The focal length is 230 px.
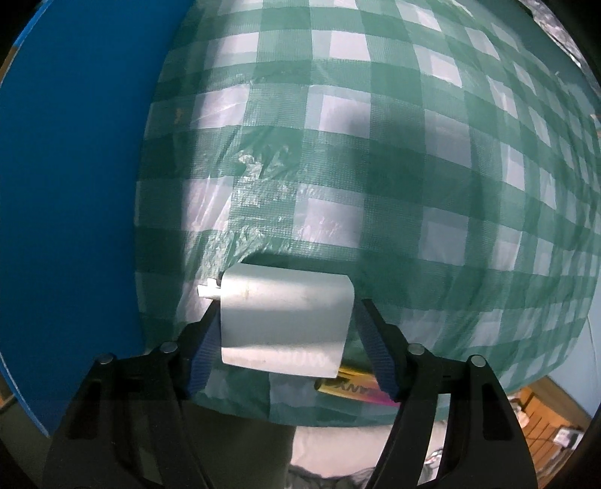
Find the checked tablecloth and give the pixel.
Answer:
[375, 169]

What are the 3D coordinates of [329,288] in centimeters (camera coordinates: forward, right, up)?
(9.7, 1.6, -1.9)

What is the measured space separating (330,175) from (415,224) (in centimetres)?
5.1

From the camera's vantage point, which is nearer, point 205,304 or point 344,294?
point 344,294

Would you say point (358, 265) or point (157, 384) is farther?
point (358, 265)

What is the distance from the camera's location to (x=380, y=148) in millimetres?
105

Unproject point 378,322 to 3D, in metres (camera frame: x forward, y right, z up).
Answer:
(0.089, 0.037, -0.033)

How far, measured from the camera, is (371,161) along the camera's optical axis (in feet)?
0.348

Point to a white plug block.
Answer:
[285, 323]

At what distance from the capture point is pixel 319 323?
3.87 inches

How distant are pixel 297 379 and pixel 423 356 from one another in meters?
0.082

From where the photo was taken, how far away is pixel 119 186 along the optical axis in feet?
0.371

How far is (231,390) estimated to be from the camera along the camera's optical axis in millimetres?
127

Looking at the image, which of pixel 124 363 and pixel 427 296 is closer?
pixel 124 363

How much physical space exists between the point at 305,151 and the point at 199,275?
0.086 metres

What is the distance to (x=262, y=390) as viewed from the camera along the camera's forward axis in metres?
0.125

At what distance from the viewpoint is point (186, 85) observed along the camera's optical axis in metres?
0.107

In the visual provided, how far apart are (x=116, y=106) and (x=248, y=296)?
5.38 inches

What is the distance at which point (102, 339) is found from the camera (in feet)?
0.324
